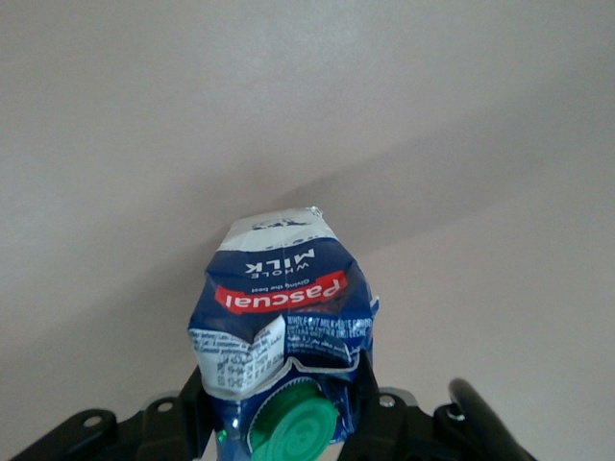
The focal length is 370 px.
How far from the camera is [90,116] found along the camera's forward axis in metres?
0.318

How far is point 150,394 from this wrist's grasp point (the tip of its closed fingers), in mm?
314

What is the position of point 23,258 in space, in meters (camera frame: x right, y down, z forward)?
(-0.270, 0.025, 0.347)

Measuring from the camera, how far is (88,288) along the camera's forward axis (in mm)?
362

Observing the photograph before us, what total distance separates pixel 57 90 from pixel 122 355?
261 millimetres

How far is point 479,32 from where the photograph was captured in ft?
1.080

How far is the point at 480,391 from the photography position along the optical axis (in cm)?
45.2

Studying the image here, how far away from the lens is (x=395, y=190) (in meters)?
0.364

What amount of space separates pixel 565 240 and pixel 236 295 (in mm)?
400

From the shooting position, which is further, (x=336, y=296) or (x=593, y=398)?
(x=593, y=398)

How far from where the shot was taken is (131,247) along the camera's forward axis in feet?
1.162

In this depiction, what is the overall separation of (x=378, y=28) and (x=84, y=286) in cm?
36.5

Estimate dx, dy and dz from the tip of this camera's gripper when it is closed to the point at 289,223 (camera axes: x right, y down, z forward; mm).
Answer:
(-1, -65, 61)

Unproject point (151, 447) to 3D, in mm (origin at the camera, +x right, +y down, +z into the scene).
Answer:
(-39, 53, 90)

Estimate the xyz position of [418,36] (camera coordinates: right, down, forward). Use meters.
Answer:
(0.096, -0.172, 0.325)

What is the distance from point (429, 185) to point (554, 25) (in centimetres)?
17.9

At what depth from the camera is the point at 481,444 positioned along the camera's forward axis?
9.3 centimetres

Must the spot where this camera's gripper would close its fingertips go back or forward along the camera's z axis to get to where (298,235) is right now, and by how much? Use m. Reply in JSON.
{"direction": "forward", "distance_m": 0.041}

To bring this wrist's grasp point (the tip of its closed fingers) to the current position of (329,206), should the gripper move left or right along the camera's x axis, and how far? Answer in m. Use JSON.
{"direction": "right", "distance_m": 0.030}

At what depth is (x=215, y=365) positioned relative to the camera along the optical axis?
0.123 metres

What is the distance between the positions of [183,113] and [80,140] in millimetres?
93

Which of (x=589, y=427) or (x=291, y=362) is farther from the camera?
(x=589, y=427)

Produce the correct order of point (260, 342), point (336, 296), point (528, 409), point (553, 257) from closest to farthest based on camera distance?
point (260, 342) < point (336, 296) < point (553, 257) < point (528, 409)

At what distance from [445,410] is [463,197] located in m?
0.303

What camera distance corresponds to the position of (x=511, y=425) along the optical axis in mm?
474

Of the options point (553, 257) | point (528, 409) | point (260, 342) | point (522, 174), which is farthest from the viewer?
point (528, 409)

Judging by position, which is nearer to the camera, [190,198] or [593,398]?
[190,198]
